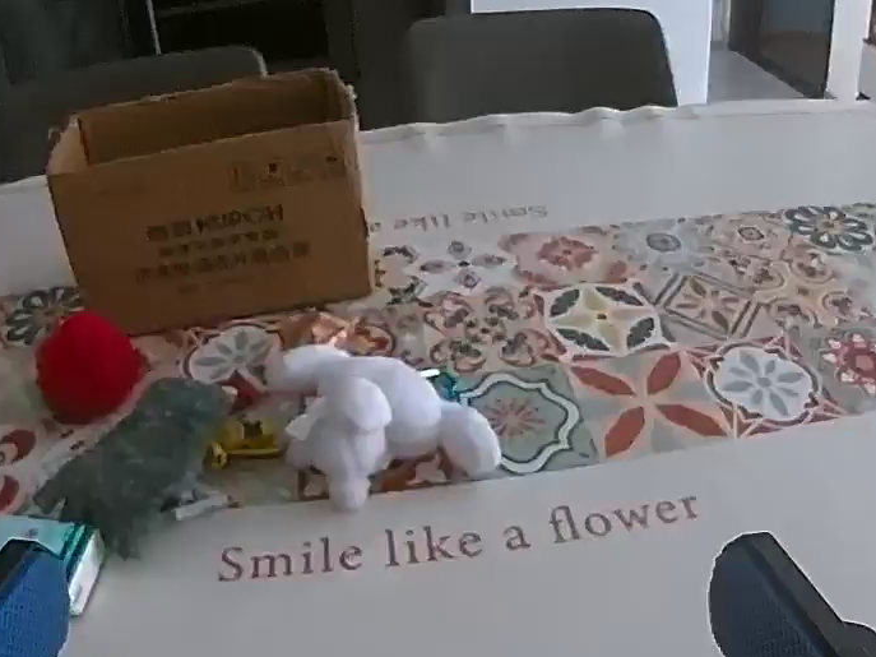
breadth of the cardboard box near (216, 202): 9 inches.
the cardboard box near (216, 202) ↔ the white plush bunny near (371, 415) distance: 9 inches.
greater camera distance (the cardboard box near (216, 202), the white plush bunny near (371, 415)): The cardboard box.
